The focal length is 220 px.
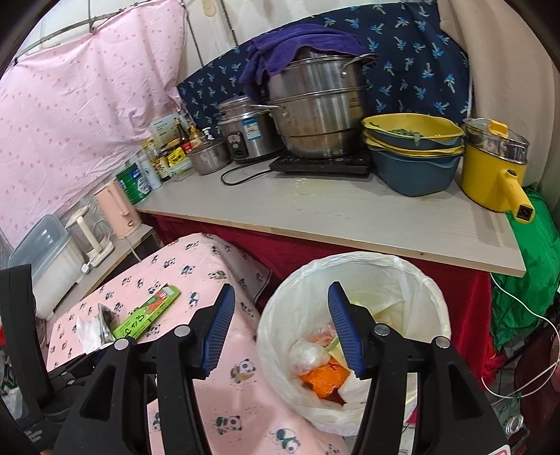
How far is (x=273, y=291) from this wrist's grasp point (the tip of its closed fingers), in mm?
661

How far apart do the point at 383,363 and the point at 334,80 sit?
512 mm

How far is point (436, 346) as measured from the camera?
0.200 ft

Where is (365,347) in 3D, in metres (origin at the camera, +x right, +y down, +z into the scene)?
(0.033, 0.043, 0.072)

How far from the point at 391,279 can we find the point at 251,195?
39.8 centimetres

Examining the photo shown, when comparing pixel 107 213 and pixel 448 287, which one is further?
pixel 107 213

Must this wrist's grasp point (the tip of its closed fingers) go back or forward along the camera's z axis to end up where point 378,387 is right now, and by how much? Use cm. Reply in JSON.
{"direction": "back", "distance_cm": 7.9}

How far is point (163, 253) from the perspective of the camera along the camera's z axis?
0.503 metres

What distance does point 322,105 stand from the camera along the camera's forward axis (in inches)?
16.74

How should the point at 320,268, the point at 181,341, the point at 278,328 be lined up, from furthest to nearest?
the point at 320,268, the point at 278,328, the point at 181,341

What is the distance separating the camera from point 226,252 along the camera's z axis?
1.772 feet

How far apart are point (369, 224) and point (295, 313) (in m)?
0.198

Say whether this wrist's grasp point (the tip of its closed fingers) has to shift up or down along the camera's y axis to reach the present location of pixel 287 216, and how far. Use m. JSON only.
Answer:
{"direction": "up", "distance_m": 0.074}

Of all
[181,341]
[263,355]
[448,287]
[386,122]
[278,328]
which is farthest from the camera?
[386,122]

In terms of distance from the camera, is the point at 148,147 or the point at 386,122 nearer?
the point at 386,122

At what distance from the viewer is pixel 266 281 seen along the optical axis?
0.701 metres

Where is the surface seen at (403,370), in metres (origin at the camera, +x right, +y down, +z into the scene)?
(0.042, 0.046, 0.055)

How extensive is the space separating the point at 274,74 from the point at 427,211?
427mm

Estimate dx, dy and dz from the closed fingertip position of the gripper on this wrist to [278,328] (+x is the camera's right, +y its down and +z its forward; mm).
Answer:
(-5, 97, 161)

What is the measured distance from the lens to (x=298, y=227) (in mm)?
404

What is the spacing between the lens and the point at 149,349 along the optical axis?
0.068m

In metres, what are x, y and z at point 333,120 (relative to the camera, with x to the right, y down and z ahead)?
(0.122, -0.270, 0.448)

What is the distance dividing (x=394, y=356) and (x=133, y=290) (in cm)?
54.3

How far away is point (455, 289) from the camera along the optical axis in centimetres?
36.4

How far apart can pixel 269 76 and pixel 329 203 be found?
34.2cm

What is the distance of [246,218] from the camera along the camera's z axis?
474mm

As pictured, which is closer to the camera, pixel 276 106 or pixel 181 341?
pixel 181 341
